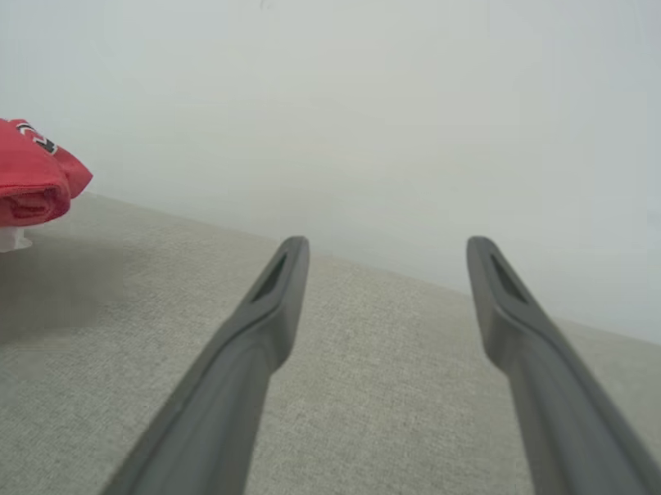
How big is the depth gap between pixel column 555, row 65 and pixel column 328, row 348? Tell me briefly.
Approximately 0.127m.
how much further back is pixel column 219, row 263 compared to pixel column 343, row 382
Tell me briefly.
About 0.127m further away.
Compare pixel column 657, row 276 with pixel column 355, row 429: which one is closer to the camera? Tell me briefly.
Pixel column 355, row 429 is nearer.
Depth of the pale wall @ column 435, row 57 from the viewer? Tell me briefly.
Roughly 0.472m from the viewpoint.
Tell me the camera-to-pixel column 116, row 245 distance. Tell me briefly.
Maybe 0.412m.
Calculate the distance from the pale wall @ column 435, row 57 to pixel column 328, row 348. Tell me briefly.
Around 0.378m, point to point.
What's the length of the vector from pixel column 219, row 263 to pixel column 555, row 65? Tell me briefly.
~0.428m
